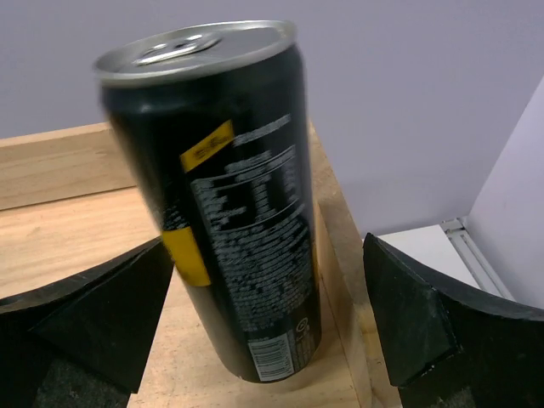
In which direction and by how much should the end effector translate sideways to align with the tall black can, in millimeters? -> left: 12
camera to the tall black can distance pls
Use millimeters. Just the number. -> 80
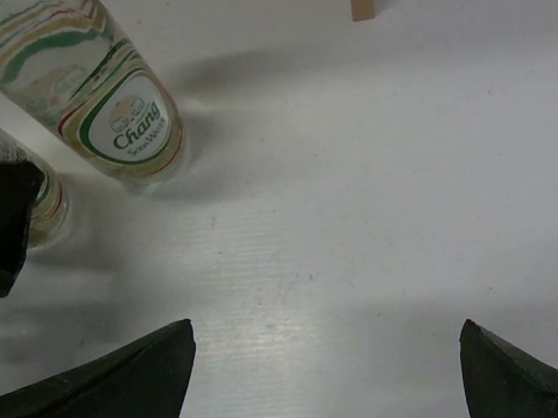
In which direction and by how much should the end effector translate sideways to align with the Chang bottle at x=51, y=50, in millimeters? -> left: 125
camera to the Chang bottle at x=51, y=50 distance pls
Use millimeters. Just the number. -> 207
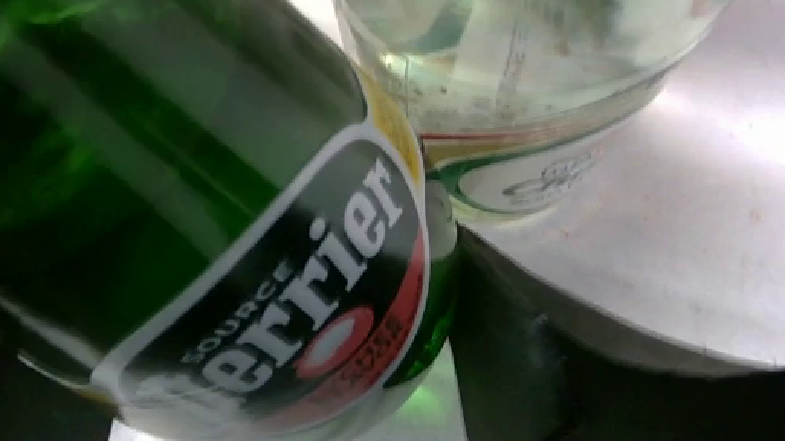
In which direction and by how much should the end effector translate sideways to align with the green perrier bottle, in millimeters? -> left: 10
camera to the green perrier bottle distance pls
Use millimeters. Just the number. -> 59
